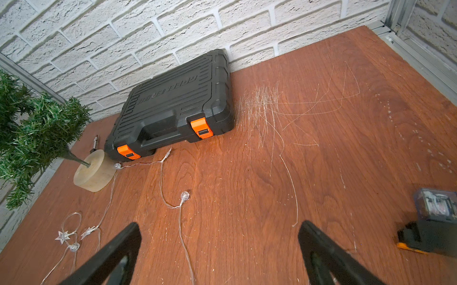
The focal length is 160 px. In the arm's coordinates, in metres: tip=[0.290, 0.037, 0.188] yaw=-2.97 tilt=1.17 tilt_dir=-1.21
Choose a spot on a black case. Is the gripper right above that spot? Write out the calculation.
Black case: pixel (173, 103)
Going straight down, the gripper lands at: (272, 256)
Gap right in the image ≈ -0.179 m
Gap up in the image ≈ 0.298 m
Image right, in the arm's axes = (cos(yaw), sin(yaw)) = (cos(-2.97), sin(-2.97)) = (-0.985, -0.171)
Image up, in the arm's axes = (-sin(yaw), cos(yaw)) = (0.171, -0.985)
Move = gap right * image right + gap up * image up = -0.179 * (-0.985, -0.171) + 0.298 * (0.171, -0.985) = (0.227, -0.263) m
Target = tip + move = (0.290, 0.037) + (0.227, -0.263) = (0.517, -0.226) m
Length of the move = sqrt(0.227^2 + (-0.263)^2) = 0.347 m
Lined up (within 0.02 m)? 0.347 >= 0.02, so no
